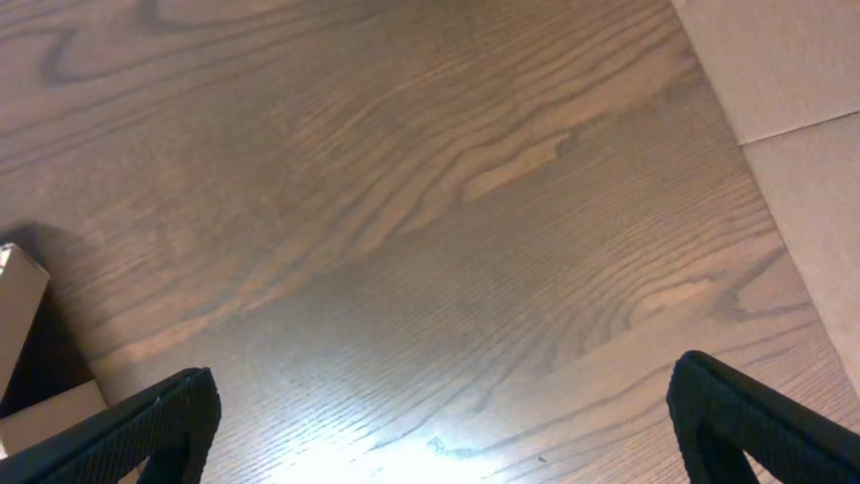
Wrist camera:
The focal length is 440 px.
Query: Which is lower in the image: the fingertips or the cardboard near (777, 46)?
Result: the fingertips
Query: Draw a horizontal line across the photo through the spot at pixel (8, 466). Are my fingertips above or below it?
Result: above
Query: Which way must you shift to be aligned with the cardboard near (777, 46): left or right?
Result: right
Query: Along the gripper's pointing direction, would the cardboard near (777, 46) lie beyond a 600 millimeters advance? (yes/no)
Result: no
